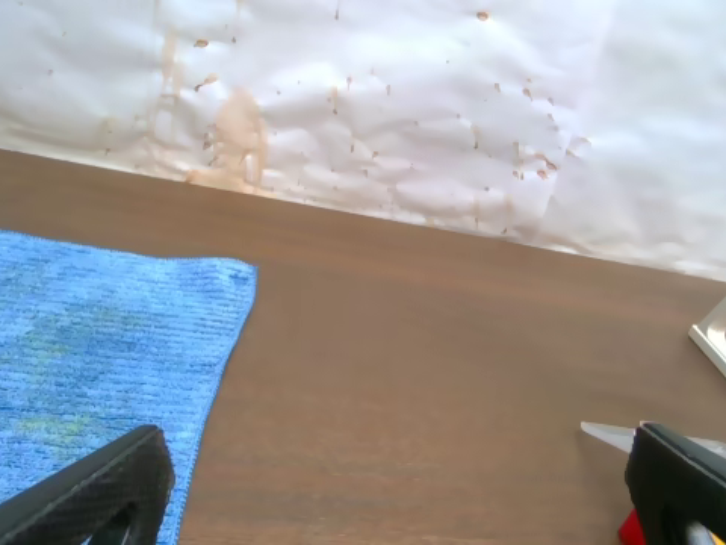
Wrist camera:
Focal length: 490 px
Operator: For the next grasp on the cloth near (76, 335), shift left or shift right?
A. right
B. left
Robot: B. left
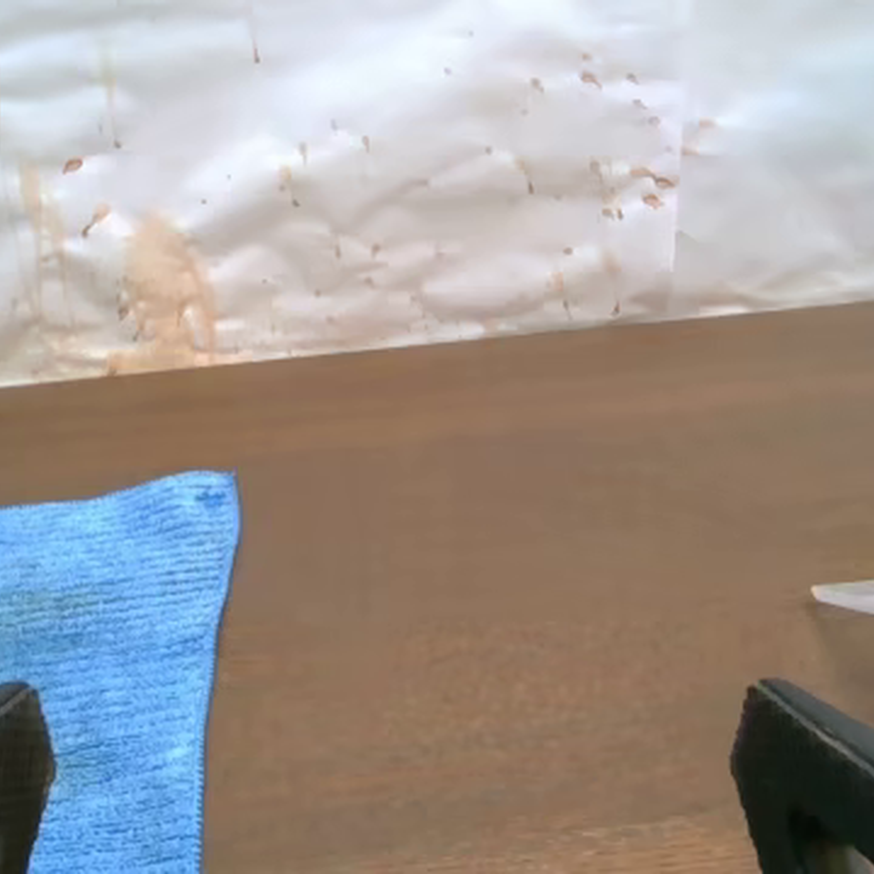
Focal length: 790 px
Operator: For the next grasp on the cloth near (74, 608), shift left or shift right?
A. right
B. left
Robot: B. left
